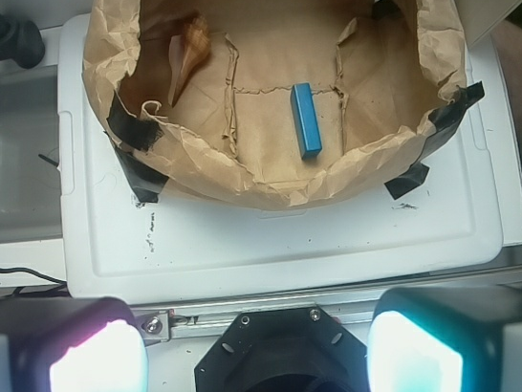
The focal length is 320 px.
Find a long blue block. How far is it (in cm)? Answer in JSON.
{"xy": [307, 118], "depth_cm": 27.5}
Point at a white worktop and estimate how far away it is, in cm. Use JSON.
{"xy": [270, 245], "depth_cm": 28.6}
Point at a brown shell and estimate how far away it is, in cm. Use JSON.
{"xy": [185, 53], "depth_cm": 28.5}
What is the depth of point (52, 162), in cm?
31.5
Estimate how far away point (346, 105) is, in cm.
29.2
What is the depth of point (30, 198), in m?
0.314
